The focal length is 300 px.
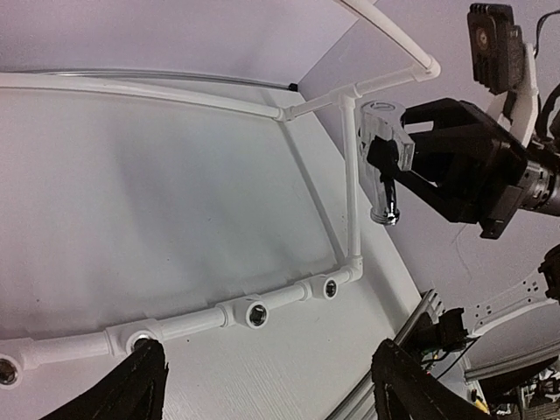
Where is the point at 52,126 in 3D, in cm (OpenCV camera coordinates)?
(-33.5, -11.9, 36.0)

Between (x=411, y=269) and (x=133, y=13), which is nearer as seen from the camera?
(x=133, y=13)

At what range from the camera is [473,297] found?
0.642 m

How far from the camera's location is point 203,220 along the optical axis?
0.447 m

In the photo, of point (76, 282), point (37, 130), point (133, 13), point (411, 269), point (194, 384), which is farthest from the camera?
point (411, 269)

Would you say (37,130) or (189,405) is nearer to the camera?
(189,405)

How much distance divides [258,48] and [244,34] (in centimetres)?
7.0

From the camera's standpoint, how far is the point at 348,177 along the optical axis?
1.864 feet

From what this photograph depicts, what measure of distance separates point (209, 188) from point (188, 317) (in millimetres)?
221

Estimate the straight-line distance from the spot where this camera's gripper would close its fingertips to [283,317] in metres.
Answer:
0.371

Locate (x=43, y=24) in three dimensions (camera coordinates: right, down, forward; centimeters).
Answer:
(-38.7, -30.4, 33.5)

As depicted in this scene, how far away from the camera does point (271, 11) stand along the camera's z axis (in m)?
0.582

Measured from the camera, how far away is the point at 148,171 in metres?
0.430

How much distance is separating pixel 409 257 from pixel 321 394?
48.5 cm

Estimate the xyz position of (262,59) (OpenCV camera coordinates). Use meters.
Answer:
(-0.025, -0.383, 0.727)

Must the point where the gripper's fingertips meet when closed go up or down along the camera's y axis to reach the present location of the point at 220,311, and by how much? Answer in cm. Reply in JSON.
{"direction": "down", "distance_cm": 8.4}

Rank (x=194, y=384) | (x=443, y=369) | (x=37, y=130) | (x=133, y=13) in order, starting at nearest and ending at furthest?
(x=194, y=384)
(x=37, y=130)
(x=133, y=13)
(x=443, y=369)

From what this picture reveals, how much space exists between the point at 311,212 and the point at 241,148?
193mm

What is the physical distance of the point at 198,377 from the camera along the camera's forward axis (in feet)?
1.055

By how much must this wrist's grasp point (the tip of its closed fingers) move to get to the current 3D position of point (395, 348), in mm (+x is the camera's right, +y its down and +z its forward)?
(39, -6, -11)

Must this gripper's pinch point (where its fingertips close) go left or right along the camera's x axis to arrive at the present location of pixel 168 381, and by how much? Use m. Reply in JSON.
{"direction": "left", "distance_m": 0.124}

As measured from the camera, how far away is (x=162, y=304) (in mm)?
347

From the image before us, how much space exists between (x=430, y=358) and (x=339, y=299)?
29.6cm

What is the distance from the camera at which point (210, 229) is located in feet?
1.467

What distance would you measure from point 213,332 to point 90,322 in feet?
0.527

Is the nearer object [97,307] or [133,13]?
[97,307]

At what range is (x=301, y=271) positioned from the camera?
1.684 feet
